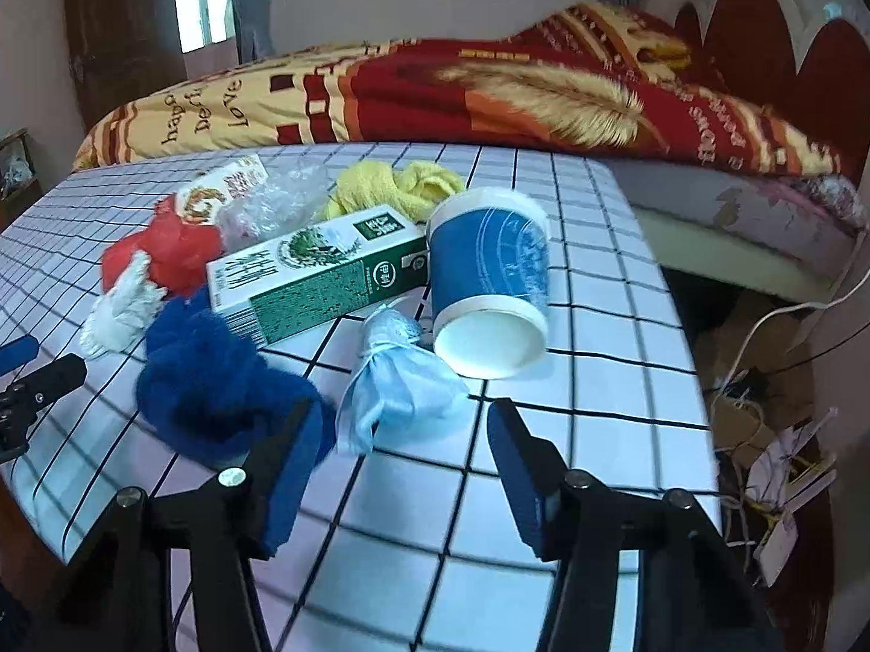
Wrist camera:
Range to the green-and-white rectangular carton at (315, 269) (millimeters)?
Around 196 mm.

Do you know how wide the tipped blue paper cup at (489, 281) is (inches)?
Around 2.3 in.

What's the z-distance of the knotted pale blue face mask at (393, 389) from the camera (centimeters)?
Around 14.9 cm.

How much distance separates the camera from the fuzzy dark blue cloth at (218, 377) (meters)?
Around 0.140 m.

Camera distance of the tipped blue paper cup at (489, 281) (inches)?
Around 6.1 in.

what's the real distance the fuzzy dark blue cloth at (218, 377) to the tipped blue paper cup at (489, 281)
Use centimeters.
Around 12.3 cm.

